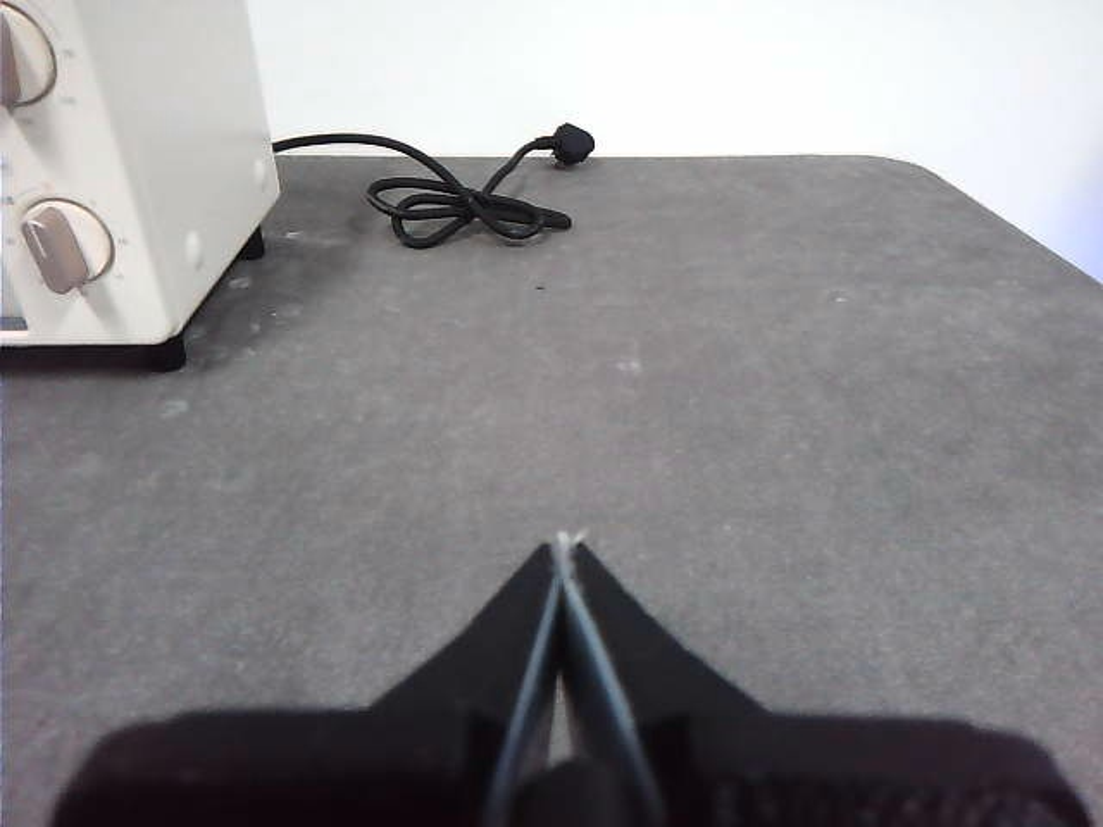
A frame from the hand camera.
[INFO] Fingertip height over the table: 115 millimetres
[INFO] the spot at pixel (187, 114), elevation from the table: 111 millimetres
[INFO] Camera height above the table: 211 millimetres
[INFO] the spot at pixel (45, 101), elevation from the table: 136 millimetres
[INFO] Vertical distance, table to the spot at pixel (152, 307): 46 millimetres
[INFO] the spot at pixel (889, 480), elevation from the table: 0 millimetres
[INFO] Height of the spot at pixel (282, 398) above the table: 0 millimetres
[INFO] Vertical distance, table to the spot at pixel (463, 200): 23 millimetres
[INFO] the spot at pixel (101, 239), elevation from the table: 80 millimetres
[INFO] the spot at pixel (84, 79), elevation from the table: 144 millimetres
